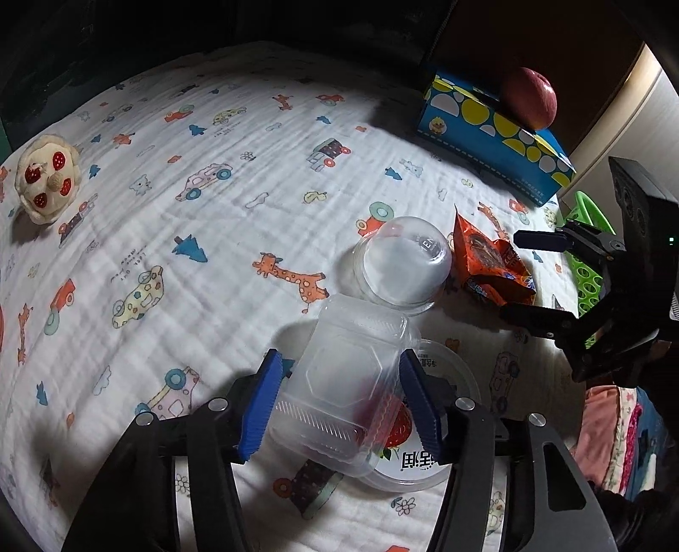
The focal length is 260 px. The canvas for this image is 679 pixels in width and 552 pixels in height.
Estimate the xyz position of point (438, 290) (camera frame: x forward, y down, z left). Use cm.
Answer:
(17.9, 0.1, -7.2)

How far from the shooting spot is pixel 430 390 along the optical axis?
0.08m

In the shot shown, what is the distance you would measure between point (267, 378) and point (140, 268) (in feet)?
0.41

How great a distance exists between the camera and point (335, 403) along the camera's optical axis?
0.11 meters

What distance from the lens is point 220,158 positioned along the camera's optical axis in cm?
19.7

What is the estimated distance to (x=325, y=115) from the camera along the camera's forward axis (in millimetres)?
262

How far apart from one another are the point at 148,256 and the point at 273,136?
0.17m

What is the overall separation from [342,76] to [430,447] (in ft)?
1.67

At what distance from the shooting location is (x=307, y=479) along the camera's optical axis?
11.1 cm

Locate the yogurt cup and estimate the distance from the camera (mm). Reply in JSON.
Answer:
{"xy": [418, 459], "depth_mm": 111}

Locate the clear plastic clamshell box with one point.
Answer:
(348, 382)

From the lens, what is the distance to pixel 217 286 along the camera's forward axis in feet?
0.49

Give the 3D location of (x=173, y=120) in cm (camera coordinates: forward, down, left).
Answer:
(21.6, -20.0, 19.6)

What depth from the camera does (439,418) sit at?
0.224ft

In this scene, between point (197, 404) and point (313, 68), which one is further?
point (313, 68)

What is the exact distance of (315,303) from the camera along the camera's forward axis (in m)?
0.16

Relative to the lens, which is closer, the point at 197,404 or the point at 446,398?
the point at 446,398

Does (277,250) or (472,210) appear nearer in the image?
(277,250)

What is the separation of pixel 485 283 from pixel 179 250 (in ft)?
0.70
